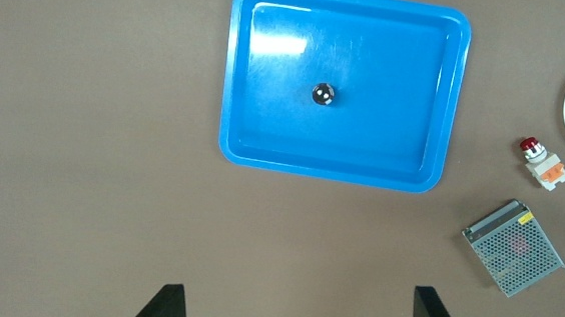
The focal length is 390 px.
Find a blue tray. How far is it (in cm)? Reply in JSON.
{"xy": [392, 146], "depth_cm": 59.4}
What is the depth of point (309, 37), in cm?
56.7
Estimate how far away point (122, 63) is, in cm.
58.8
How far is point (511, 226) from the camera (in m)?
0.572
